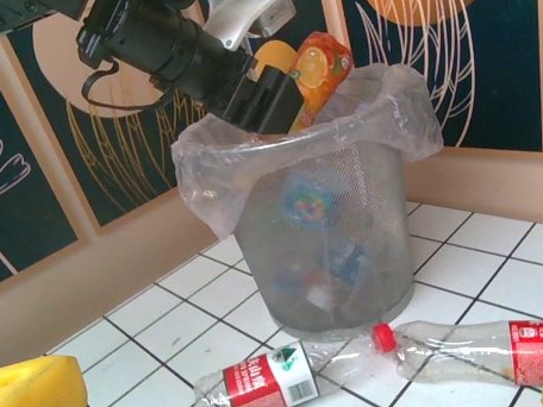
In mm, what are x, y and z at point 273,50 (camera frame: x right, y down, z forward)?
(5, -301, 927)

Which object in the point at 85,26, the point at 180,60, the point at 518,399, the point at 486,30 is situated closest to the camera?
the point at 85,26

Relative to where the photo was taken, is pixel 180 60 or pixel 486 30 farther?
pixel 486 30

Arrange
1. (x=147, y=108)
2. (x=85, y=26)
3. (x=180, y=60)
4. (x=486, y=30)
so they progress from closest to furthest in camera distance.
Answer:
(x=85, y=26) → (x=180, y=60) → (x=486, y=30) → (x=147, y=108)

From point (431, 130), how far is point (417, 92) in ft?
0.15

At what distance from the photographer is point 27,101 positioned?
75.7 centimetres

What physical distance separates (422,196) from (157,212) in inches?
19.70

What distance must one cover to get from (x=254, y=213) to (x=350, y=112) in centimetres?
21.1

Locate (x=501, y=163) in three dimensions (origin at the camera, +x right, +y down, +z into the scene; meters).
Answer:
(0.352, -0.061, 0.694)

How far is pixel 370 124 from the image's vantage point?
0.46 metres

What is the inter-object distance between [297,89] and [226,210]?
152mm

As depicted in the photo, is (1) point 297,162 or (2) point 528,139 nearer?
(1) point 297,162

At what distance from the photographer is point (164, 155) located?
924 mm

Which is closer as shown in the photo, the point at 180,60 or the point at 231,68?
the point at 180,60

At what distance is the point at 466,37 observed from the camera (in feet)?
2.12

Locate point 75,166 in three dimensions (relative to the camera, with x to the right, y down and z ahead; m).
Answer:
(-0.330, -0.064, 0.817)

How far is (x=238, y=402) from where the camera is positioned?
0.48 meters

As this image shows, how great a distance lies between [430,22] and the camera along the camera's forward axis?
2.208 ft

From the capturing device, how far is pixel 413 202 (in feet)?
2.77

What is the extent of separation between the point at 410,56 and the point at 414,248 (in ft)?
0.98

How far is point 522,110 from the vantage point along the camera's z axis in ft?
2.08

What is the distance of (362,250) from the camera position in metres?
0.54

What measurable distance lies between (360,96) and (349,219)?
0.18 meters
